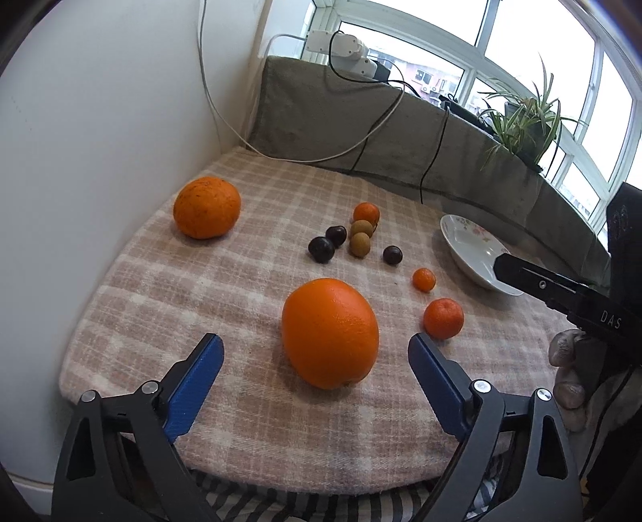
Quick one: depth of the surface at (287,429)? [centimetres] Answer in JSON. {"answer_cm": 13.4}
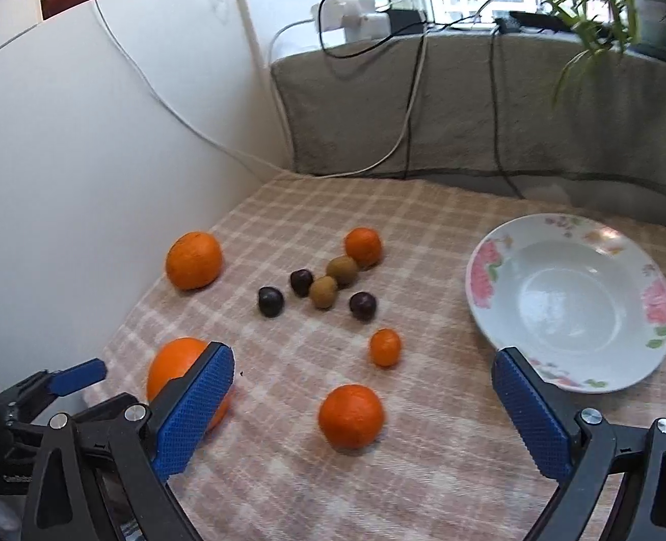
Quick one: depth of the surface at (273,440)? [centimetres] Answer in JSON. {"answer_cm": 19.2}
